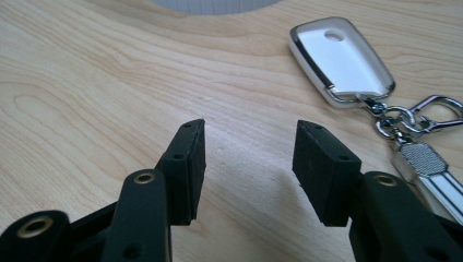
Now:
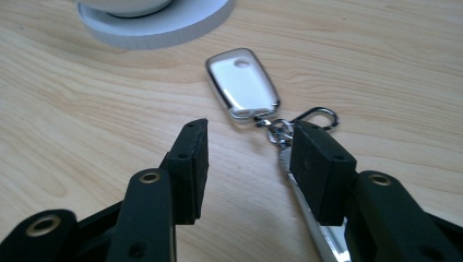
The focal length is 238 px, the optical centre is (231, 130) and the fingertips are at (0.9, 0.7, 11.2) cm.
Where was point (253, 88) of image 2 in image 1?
[353, 67]
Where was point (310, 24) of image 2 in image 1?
out of view
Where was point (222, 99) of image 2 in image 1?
[316, 77]
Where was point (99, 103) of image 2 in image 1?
[160, 72]
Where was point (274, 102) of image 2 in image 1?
[388, 84]
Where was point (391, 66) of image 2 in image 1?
out of view
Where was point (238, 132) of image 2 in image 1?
[334, 119]
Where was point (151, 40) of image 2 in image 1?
[218, 4]
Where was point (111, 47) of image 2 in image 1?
[169, 10]
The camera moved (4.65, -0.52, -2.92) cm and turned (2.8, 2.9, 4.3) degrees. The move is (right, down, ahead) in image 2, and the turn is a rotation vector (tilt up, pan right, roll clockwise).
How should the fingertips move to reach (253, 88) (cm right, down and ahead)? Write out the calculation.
In image 1: (353, 67)
Lens distortion: small
Corrected for the turn = (353, 67) rotated by (-2.8, -2.9, -4.3) degrees = (332, 72)
Shift in x = 332 − 253 = 79 px
Pixels from centre = 332 − 231 = 101 px
Depth = (focal length × move right − pixels from centre × move ahead) ÷ shift = (238 × 4.65 − 101 × (-2.92)) ÷ 79 = (1106.7 − (-294.92)) ÷ 79 = 1401.62 ÷ 79 = 17.7 cm
Right of the camera = (x − centre x) × depth ÷ focal length = (253 − 231) × 17.7 ÷ 238 = 1.6 cm
Down from the camera = (y − centre y) × depth ÷ focal length = (88 − 130) × 17.7 ÷ 238 = -3.1 cm
Offset = (right, down, depth) − fingertips = (1.6, -3.1, 17.7) − (0.9, 0.7, 11.2) = (0.7, -3.8, 6.5) cm
Would the fingertips close on that exact spot? no
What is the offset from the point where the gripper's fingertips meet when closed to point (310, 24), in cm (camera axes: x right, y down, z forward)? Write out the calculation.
In image 1: out of view, so can't triangulate
Depth ≈ 23.1 cm
Right of the camera ≈ 7.8 cm
Down from the camera ≈ -10.4 cm
Offset = (right, down, depth) − fingertips = (7.8, -10.4, 23.1) − (0.9, 0.7, 11.2) = (6.9, -11.1, 11.9) cm
Would the fingertips close on that exact spot? no
